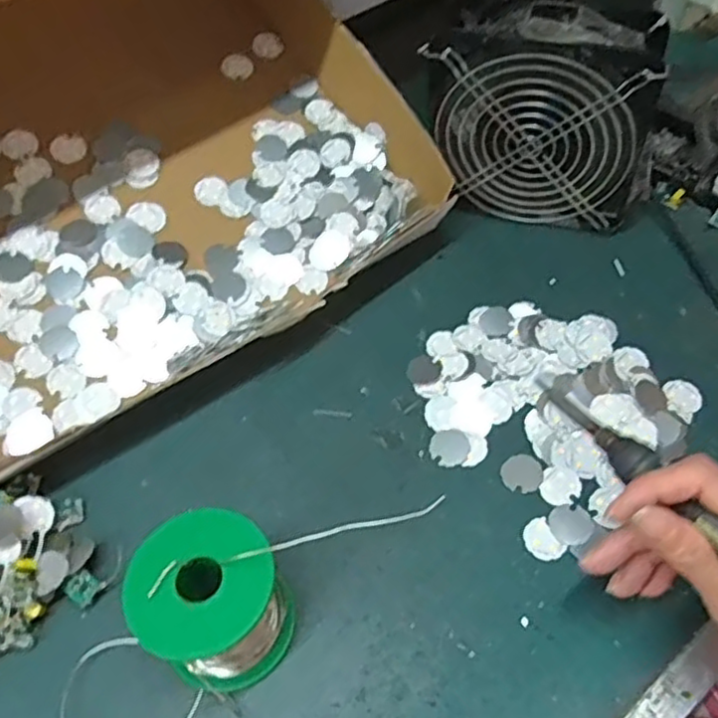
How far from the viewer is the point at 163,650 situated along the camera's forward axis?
0.305 metres

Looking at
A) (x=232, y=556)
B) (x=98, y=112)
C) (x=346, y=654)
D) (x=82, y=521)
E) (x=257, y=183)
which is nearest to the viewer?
(x=232, y=556)

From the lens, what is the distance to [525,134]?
46.7cm

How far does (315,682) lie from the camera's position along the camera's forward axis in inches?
14.14

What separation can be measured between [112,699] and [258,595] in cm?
11.0

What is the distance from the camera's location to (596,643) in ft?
1.170

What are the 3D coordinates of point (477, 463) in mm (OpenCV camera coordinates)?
(74, 65, 419)

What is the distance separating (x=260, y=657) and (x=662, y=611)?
0.708 ft

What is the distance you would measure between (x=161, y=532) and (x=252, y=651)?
85 millimetres

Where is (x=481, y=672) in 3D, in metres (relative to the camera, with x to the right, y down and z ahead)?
(0.064, 0.163, 0.354)

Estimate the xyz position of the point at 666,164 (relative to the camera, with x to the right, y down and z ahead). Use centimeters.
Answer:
(25.5, -16.1, 54.9)

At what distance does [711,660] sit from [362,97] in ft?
1.465

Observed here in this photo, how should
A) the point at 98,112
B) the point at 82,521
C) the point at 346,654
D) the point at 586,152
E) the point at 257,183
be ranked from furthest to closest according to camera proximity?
the point at 98,112, the point at 257,183, the point at 586,152, the point at 82,521, the point at 346,654

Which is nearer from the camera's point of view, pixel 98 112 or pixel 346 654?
pixel 346 654

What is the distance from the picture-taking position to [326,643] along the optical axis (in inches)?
14.50

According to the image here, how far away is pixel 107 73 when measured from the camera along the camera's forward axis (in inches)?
28.43

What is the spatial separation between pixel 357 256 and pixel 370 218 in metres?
0.038

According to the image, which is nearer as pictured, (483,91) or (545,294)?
(483,91)

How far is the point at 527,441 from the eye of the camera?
1.387 feet

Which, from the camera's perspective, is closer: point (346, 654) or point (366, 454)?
point (346, 654)

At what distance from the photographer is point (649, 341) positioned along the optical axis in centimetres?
45.6

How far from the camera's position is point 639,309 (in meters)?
0.474

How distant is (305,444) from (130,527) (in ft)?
0.374
